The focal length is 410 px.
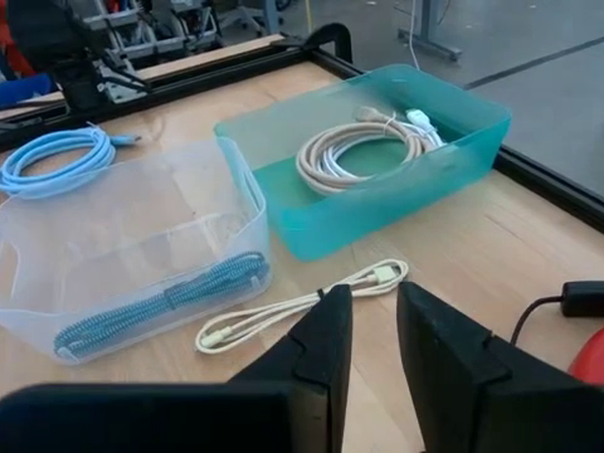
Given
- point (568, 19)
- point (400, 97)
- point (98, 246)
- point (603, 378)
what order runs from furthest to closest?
point (568, 19) → point (400, 97) → point (98, 246) → point (603, 378)

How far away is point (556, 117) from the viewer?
2.100 m

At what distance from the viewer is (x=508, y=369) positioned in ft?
0.192

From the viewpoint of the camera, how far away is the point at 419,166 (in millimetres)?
353

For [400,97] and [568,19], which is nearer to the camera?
[400,97]

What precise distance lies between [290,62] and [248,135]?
12.83 inches

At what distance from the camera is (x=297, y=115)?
0.475 metres

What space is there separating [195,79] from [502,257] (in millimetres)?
547

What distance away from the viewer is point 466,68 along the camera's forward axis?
2.696 meters

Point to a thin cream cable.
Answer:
(300,306)

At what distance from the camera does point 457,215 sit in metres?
0.382

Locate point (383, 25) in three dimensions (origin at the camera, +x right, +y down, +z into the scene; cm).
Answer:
(71.2, -175.0, 350.1)

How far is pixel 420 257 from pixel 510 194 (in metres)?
0.130

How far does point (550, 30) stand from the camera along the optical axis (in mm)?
3030

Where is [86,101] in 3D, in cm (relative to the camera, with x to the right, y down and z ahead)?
(-31.4, -18.3, 61.8)

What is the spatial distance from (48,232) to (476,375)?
48.6 centimetres

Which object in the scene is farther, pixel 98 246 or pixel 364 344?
pixel 98 246

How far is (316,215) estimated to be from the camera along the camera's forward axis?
1.072ft
